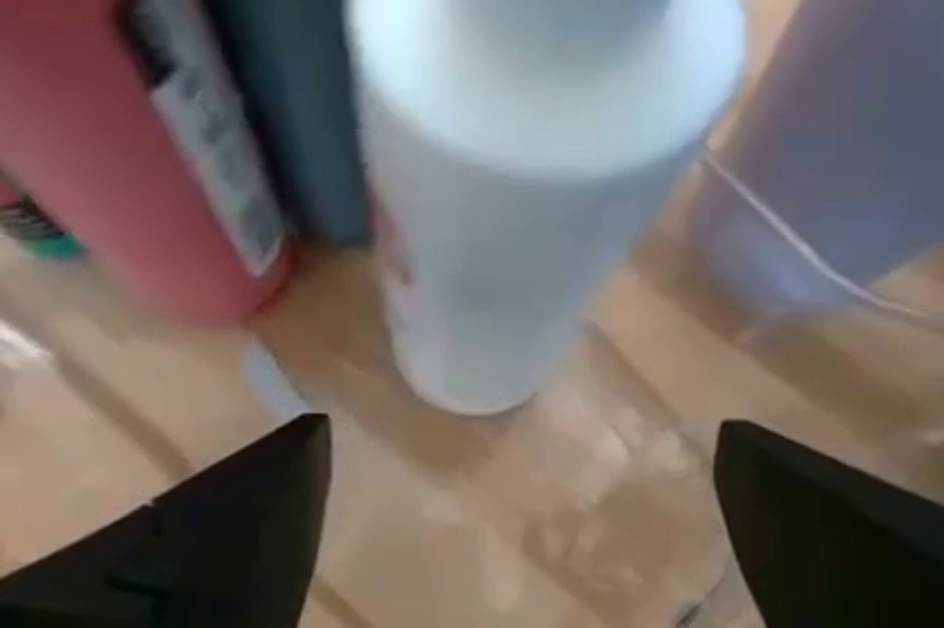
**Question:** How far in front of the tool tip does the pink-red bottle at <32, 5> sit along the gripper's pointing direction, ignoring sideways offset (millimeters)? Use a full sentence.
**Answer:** Counting only the direction the gripper points, the pink-red bottle at <32, 5> is ahead of the jaw tips by 7 mm.

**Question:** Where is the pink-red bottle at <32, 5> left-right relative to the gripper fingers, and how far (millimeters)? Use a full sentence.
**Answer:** The left/right displacement of the pink-red bottle at <32, 5> relative to the tool tip is 66 mm to the left.

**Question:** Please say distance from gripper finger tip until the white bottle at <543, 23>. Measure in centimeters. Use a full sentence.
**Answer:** The white bottle at <543, 23> is located 6.0 cm from the end effector's fingertips.

